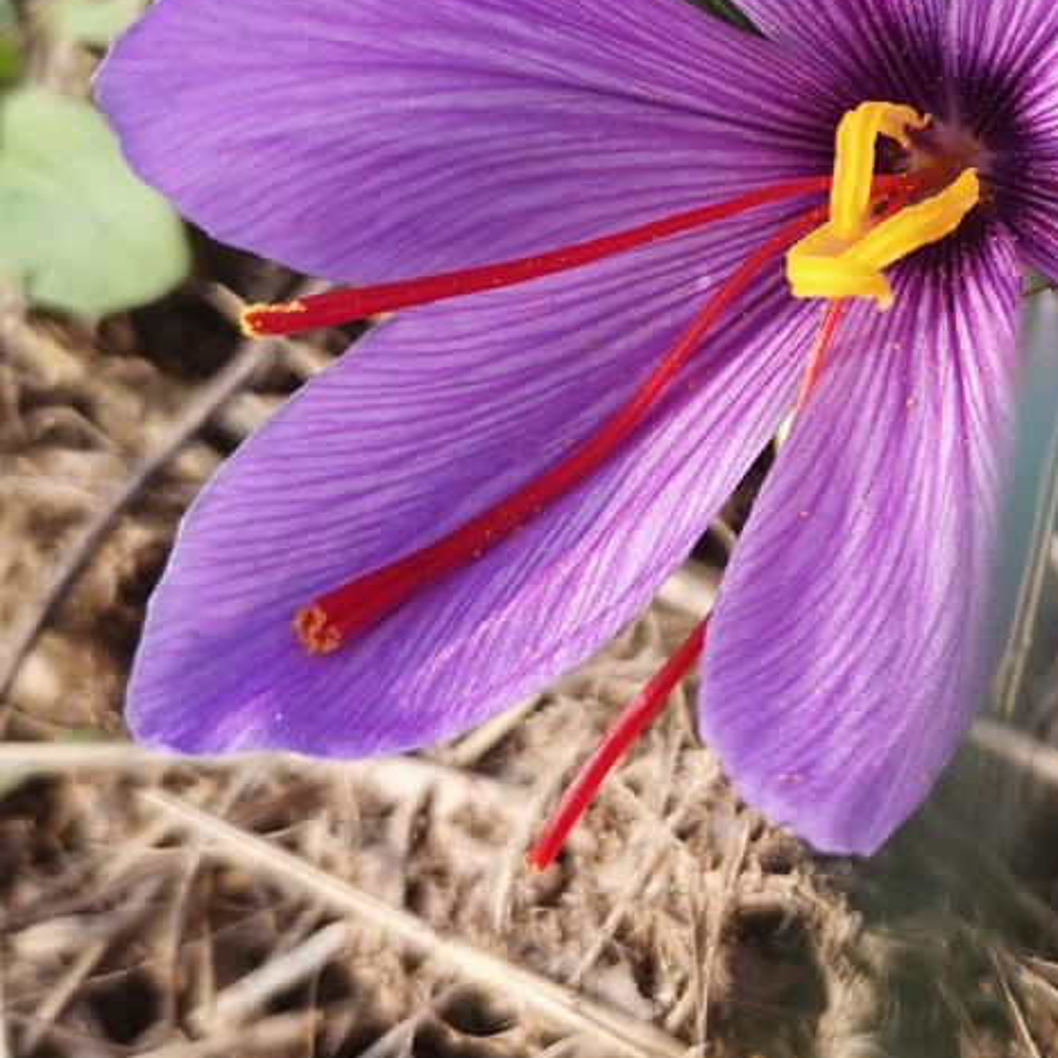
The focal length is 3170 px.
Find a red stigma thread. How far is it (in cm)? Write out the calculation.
Pixel: (506, 272)
Endpoints: (245, 329), (825, 189)
Apparent size = √((825 - 245)² + (329 - 189)²) = 597 px
Real size ≈ 2.6 cm
Distance = focal length · real size / apparent size = 3170 · 2.6 / 597 = 13.8 cm
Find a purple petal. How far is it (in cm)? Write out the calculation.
Pixel: (442, 98)
Endpoints: (96, 91), (834, 105)
Apparent size = √((834 - 96)² + (105 - 91)²) = 738 px
Real size ≈ 3.3 cm
Distance = focal length · real size / apparent size = 3170 · 3.3 / 738 = 14.2 cm
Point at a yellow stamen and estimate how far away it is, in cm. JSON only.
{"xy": [857, 220], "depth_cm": 14.4}
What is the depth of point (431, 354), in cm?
14.6
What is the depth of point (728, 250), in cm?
15.3
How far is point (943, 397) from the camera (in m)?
0.15
